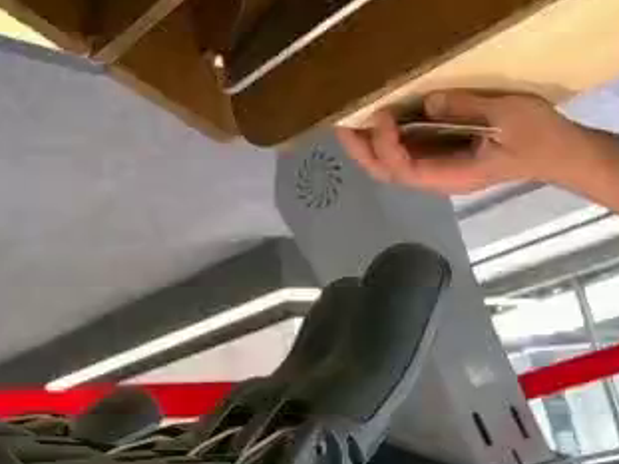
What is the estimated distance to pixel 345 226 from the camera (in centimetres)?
126.3

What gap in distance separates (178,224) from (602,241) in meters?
2.02

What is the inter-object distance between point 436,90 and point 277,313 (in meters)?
2.84

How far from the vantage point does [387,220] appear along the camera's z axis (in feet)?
4.01

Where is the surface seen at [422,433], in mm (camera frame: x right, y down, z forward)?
(147, 266, 1154)

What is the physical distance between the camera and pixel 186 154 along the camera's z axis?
2.41 meters

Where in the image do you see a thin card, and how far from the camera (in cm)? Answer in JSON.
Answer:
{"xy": [440, 130], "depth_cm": 51.1}

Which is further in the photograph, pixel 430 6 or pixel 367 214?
pixel 367 214

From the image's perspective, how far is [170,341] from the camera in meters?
3.53

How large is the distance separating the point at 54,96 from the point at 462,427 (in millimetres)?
1272

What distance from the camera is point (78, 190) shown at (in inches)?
97.60

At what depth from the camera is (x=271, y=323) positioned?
3.30 meters

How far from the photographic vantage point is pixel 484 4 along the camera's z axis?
131 mm

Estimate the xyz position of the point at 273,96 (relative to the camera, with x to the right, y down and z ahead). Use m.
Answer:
(-0.007, -0.025, 0.157)

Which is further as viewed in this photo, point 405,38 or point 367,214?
point 367,214

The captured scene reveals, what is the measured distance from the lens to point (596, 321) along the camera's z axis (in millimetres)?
4193

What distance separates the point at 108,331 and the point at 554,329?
213.8cm
